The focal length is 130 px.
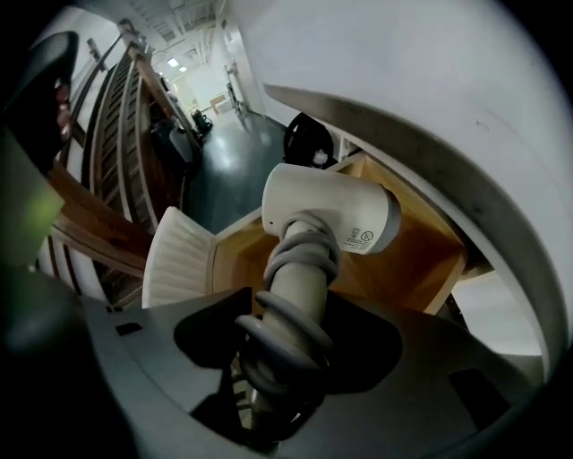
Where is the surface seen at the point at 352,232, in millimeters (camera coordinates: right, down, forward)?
(50, 3, 98)

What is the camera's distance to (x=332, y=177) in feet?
0.32

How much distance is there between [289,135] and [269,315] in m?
1.02

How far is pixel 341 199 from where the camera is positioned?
0.299 feet

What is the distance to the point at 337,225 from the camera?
9.6cm

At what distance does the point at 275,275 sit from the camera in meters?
0.08

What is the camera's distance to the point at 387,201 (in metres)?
0.09

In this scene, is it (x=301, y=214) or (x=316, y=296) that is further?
(x=301, y=214)

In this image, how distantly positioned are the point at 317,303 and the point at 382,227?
0.07 meters

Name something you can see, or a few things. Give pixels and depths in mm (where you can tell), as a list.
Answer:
- white hair dryer (331, 207): 93 mm
- open wooden drawer (407, 261)

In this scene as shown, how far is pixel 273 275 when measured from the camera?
0.265ft

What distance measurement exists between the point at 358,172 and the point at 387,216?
0.14m

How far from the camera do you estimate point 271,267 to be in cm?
8.0

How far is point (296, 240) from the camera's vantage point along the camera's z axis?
0.266 feet

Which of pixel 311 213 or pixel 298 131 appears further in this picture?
pixel 298 131

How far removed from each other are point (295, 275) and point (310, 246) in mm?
19

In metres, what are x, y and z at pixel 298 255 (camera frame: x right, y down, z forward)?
(0.006, 0.015, 0.074)

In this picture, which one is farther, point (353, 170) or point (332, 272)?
point (353, 170)
